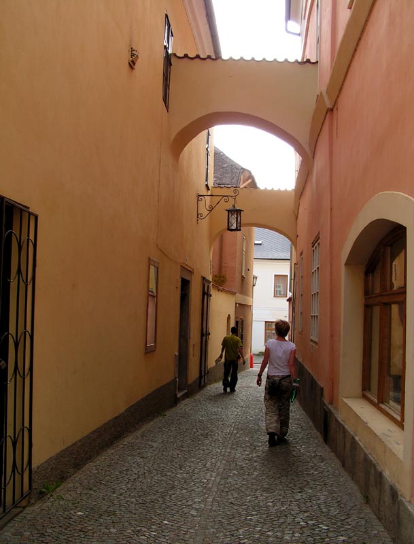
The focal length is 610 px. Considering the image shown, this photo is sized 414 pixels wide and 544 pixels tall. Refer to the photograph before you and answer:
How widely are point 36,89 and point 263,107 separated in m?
6.70

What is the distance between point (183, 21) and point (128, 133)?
5.66 meters

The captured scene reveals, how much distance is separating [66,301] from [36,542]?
196 cm

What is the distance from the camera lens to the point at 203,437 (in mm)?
7816

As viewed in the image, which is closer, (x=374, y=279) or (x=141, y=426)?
(x=374, y=279)

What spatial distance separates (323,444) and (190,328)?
6.02m

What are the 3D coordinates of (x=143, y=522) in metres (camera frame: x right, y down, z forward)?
(-0.45, 1.77, 4.33)

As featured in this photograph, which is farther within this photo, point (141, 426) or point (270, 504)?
point (141, 426)

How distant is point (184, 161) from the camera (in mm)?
11953

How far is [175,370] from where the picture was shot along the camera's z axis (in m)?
11.2

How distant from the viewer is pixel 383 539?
3.89m

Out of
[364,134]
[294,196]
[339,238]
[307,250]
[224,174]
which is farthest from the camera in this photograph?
[224,174]

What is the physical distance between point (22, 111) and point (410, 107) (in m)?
2.50

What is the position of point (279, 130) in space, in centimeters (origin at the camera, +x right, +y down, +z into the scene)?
(125, -242, 1054)

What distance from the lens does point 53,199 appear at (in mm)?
4754

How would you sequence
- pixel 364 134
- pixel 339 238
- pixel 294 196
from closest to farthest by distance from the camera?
pixel 364 134, pixel 339 238, pixel 294 196

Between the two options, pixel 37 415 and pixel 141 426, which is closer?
pixel 37 415

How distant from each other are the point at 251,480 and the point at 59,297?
244 centimetres

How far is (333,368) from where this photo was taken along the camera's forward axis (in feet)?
23.7

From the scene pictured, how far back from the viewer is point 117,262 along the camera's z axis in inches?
271

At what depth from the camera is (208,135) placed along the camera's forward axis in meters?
16.1

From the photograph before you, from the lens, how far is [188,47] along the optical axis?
12.5m

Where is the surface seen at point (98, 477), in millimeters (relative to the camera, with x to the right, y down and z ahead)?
(-948, 1803, 5383)
